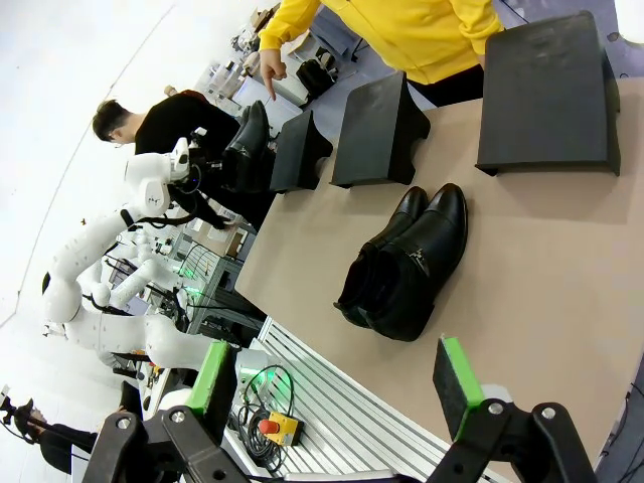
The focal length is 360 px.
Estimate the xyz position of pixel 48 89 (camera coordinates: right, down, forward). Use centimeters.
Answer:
(-386.3, -225.2, 374.4)

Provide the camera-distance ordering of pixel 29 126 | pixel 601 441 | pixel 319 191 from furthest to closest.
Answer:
pixel 29 126
pixel 319 191
pixel 601 441

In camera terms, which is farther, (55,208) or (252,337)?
(55,208)

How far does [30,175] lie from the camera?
3915 mm

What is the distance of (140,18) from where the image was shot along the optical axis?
4094 mm

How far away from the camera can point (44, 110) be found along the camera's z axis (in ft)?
12.489

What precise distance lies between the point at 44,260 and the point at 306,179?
5.061 meters

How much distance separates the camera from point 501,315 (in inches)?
17.40

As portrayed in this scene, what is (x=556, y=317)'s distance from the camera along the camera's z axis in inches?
14.73

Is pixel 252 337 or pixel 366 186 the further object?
pixel 252 337

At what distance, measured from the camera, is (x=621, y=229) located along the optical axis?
33.7 centimetres

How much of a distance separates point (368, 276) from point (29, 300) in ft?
18.132

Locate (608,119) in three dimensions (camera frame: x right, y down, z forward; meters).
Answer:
(0.358, -0.162, 0.336)

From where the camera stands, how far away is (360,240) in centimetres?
77.5

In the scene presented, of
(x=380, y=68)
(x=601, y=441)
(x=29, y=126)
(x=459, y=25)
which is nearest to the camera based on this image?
(x=601, y=441)

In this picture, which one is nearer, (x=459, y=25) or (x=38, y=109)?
(x=459, y=25)

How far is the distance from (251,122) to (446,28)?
592 mm

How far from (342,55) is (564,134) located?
415.6cm

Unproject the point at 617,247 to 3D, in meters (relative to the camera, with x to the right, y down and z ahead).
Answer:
(0.353, -0.002, 0.336)

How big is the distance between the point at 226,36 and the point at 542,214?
5715mm

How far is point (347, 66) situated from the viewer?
4.002 metres

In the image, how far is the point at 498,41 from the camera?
1.585ft

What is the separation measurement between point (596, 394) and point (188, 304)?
223.5 centimetres
